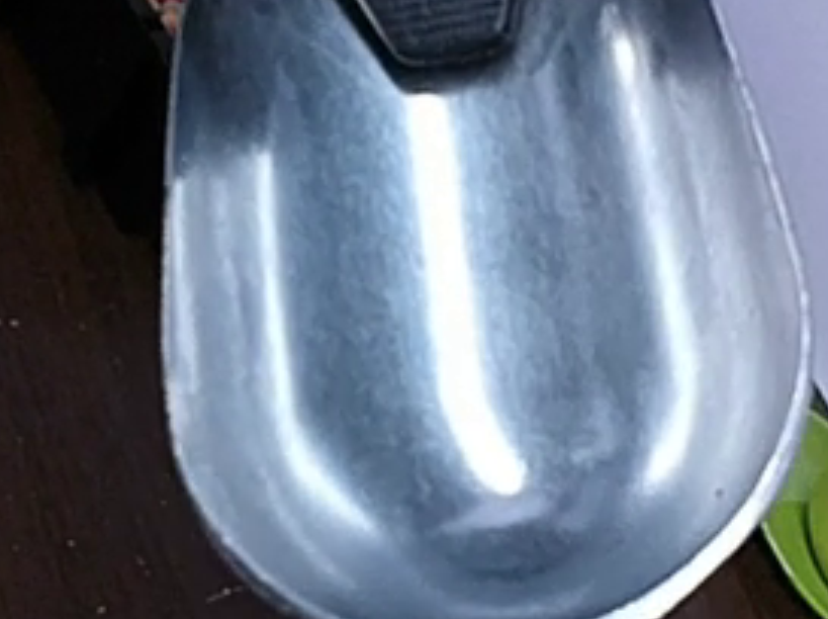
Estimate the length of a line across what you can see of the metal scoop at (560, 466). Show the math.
Physical size ≈ 5.2 cm
Opposite edges: (220, 549), (804, 407)
Size in the image = √((804 − 220)² + (549 − 407)²) = 601 px
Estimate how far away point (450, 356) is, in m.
0.114
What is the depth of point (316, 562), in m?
0.092
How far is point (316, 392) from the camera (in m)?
0.107
